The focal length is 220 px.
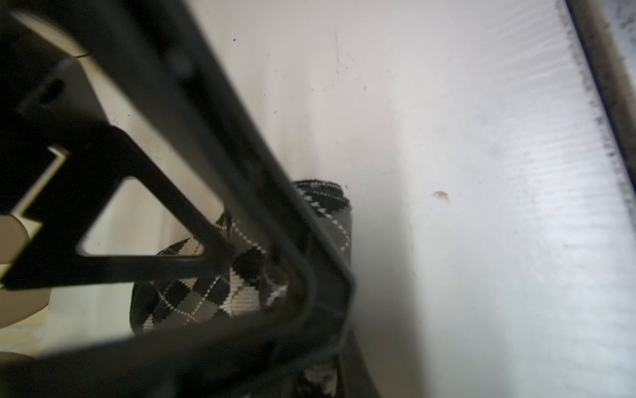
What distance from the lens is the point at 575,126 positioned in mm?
75

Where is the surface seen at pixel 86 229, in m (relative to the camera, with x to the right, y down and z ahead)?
(-0.094, 0.012, 0.090)

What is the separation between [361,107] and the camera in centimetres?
11.9

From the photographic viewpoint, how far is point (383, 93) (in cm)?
11.3

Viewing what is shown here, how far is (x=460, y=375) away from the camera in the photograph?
0.262 feet

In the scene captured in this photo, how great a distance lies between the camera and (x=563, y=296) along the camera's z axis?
0.07 meters

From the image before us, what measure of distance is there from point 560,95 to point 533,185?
3.2 centimetres

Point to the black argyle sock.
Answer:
(207, 296)

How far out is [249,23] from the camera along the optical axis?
19.2 cm

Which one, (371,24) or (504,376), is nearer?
(504,376)

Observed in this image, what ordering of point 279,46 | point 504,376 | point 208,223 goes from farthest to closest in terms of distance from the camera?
point 279,46
point 208,223
point 504,376

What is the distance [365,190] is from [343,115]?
1.69 inches

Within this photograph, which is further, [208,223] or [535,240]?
[208,223]

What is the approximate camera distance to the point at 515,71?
0.282ft

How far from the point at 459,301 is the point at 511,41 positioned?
9.8cm

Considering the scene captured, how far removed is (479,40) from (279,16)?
142 mm

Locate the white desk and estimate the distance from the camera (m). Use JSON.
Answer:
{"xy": [396, 137], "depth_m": 0.106}

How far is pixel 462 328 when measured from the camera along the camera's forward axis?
0.08 meters

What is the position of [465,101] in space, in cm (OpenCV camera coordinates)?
(6.2, -3.8, 9.3)
